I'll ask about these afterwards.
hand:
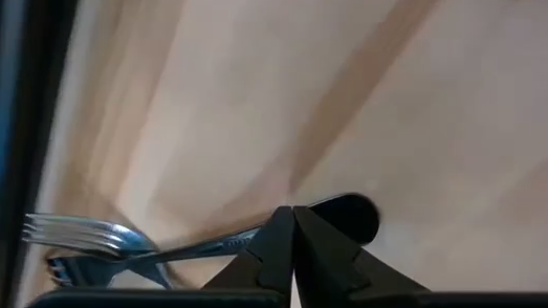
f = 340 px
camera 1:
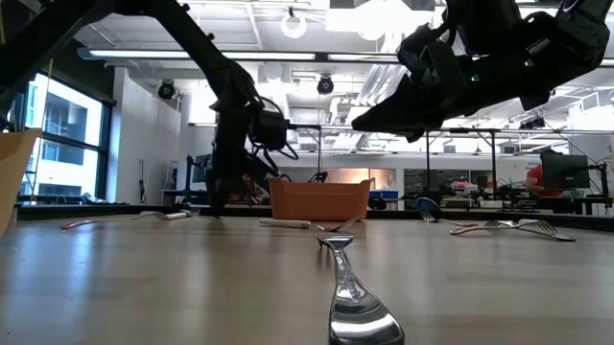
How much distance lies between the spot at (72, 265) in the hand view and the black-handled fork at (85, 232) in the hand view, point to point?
I'd say 2.2 cm.

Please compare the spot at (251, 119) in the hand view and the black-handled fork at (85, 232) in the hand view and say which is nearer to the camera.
Should be the spot at (251, 119) in the hand view.

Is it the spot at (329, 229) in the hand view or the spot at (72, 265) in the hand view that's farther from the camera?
The spot at (72, 265) in the hand view is further away.

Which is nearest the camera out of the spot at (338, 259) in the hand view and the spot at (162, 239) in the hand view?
The spot at (338, 259) in the hand view, by the look of it.

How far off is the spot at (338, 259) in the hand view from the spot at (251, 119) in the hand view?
Approximately 4.7 cm.

